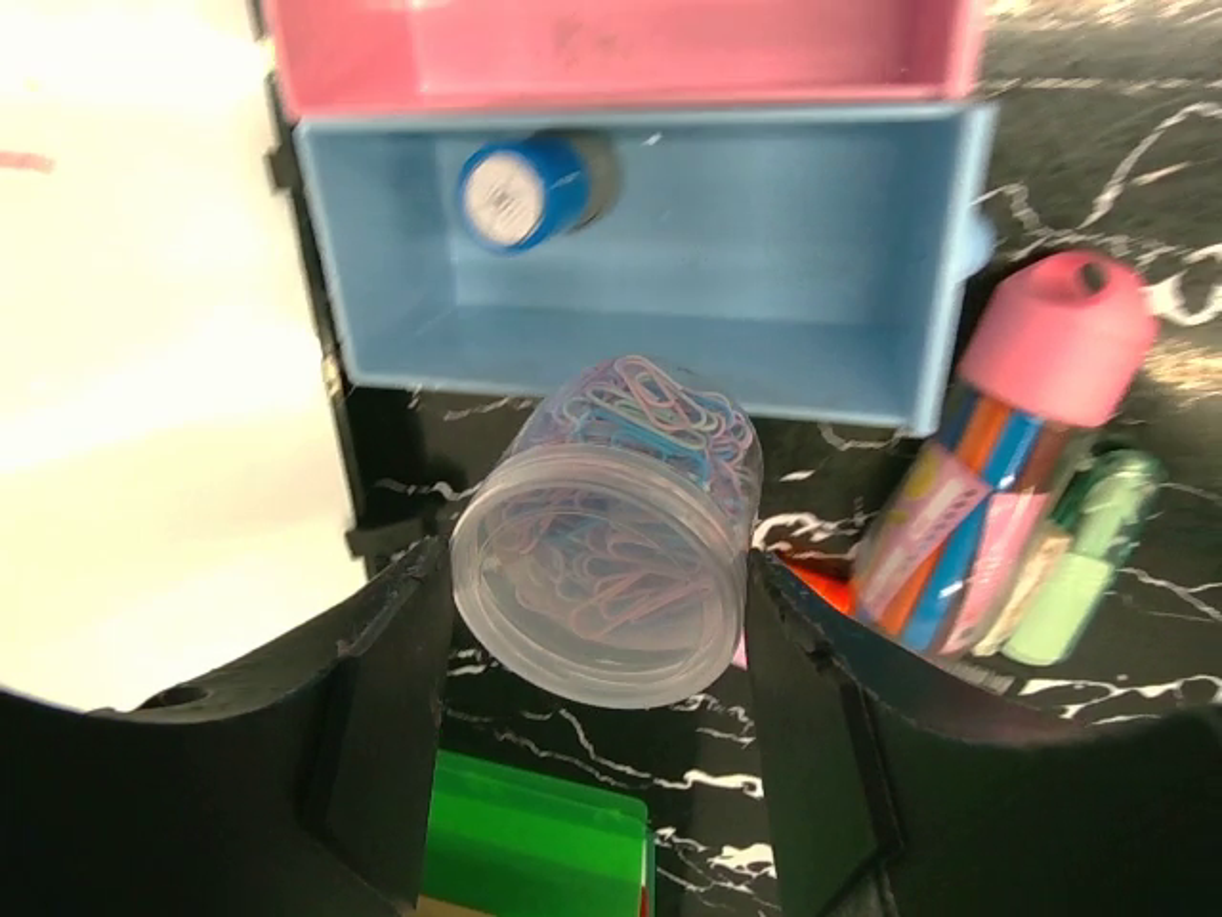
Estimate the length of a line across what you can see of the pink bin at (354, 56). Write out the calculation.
Actual size ≈ 16.5 cm
Opposite edges: (279, 59), (976, 59)
Size in pixels = 976 - 279 = 697 px
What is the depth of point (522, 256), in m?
0.27
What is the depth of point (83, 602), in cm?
28.4
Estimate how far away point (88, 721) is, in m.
0.04
